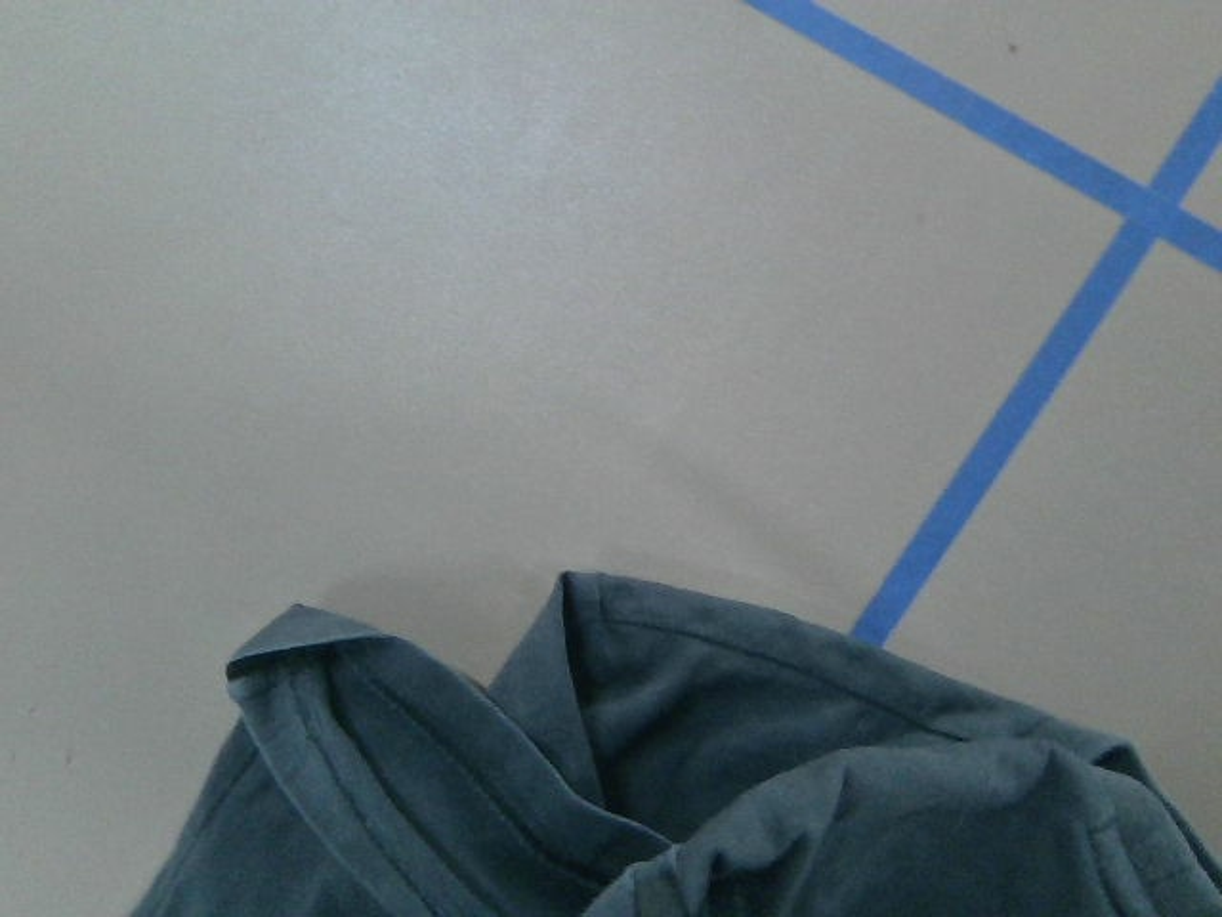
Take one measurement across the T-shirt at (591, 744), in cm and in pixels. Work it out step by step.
Real size ≈ 26.3 cm
Edges: (224, 744), (1127, 744)
Size in pixels = 1127 − 224 = 903 px
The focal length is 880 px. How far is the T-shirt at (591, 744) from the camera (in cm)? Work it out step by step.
Depth = focal length × real size ÷ size in pixels = 880 × 26.3 ÷ 903 = 25.6 cm
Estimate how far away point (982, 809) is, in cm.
21.2
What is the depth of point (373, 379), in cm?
28.2
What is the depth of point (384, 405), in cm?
28.0
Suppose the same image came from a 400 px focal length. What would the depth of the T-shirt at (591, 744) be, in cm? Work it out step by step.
Depth = focal length × real size ÷ size in pixels = 400 × 26.3 ÷ 903 = 11.7 cm
